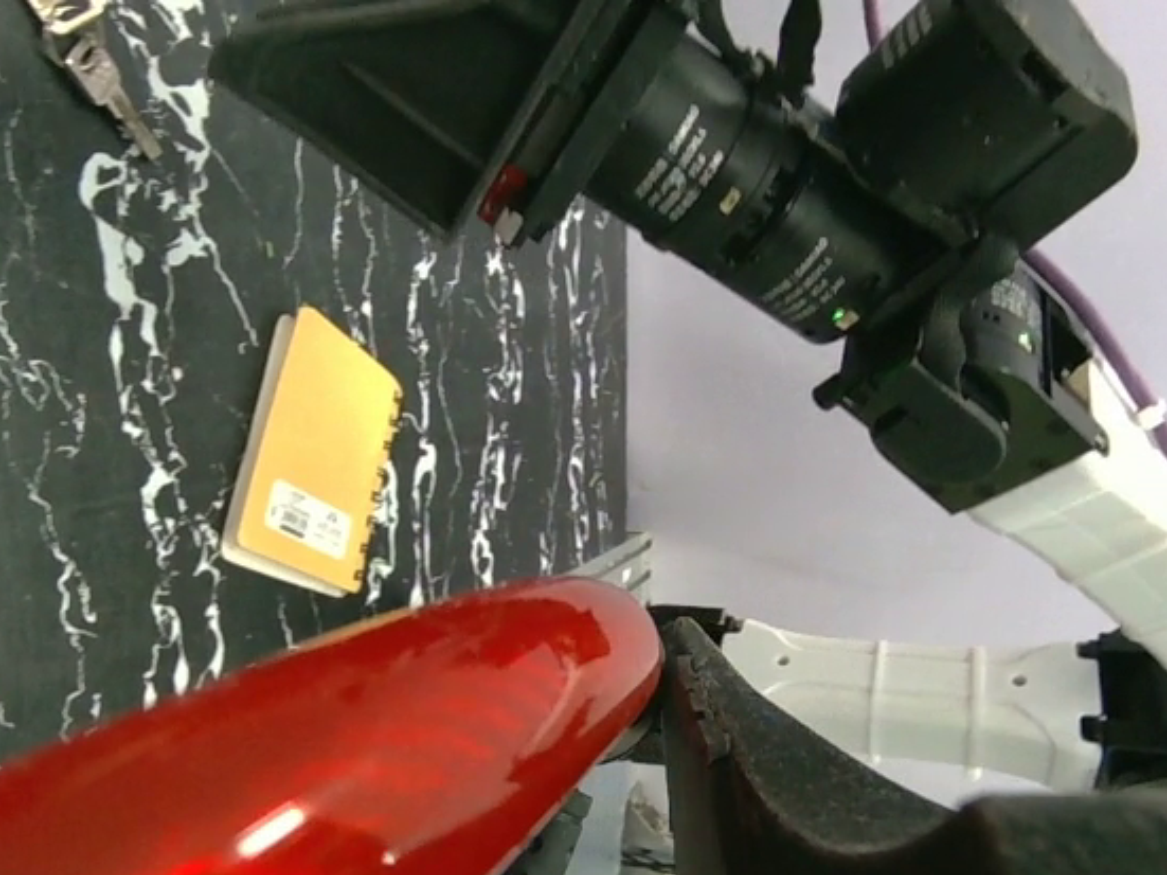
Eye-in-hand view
1. Which horizontal direction in the frame leads the yellow notebook to the key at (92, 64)?
a: right
b: left
b
2. Does the yellow notebook need to move down or up in the image so that it reaches the key?
a: up
b: down
a
